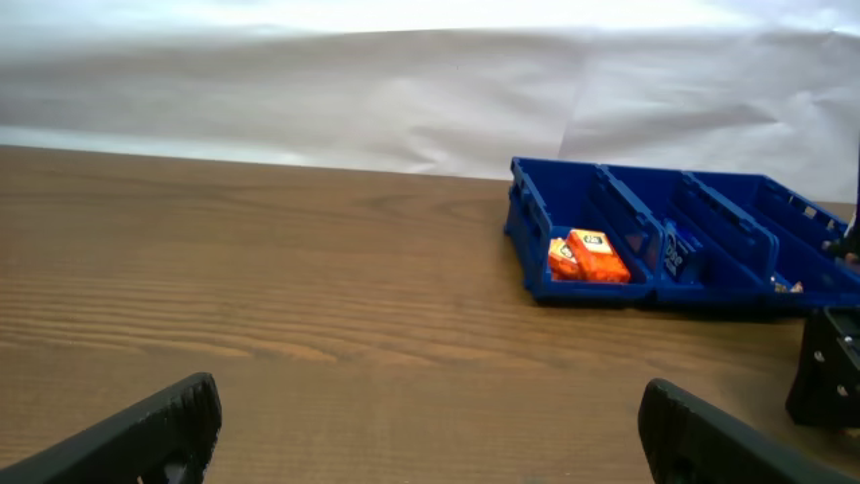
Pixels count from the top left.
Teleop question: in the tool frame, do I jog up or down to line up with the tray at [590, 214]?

Down.

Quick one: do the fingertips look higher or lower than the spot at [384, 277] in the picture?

Lower.

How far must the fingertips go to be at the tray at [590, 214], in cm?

42.0 cm.

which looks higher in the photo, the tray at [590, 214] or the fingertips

The tray at [590, 214].

